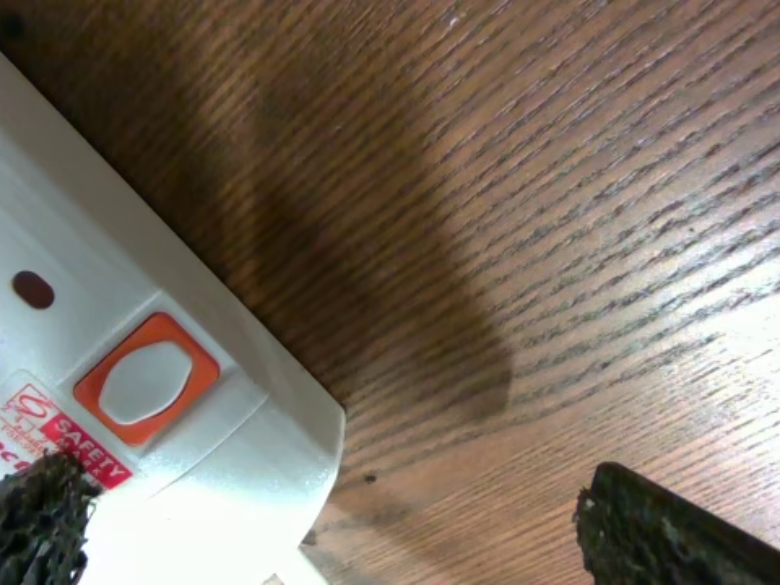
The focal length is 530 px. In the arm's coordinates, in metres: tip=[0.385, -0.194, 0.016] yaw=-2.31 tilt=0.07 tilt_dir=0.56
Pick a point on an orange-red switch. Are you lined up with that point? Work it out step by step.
Orange-red switch: pixel (158, 371)
Going straight down, the gripper lands at: (341, 456)
Error right in the picture ≈ -0.032 m
Error up in the picture ≈ 0.021 m
Picture right, in the arm's axes = (cos(yaw), sin(yaw)) = (cos(-2.31), sin(-2.31)) = (-0.674, -0.739)
Picture up, in the arm's axes = (-sin(yaw), cos(yaw)) = (0.739, -0.674)
Move = error right · picture right + error up · picture up = -0.032 · (-0.674, -0.739) + 0.021 · (0.739, -0.674) = (0.037, 0.009) m
Goal = tip + move = (0.385, -0.194) + (0.037, 0.009) = (0.422, -0.185) m
Distance to move = √(0.037² + 0.009²) = 0.038 m
Lined up (within 0.02 m)? 0.038 ≥ 0.02, so no
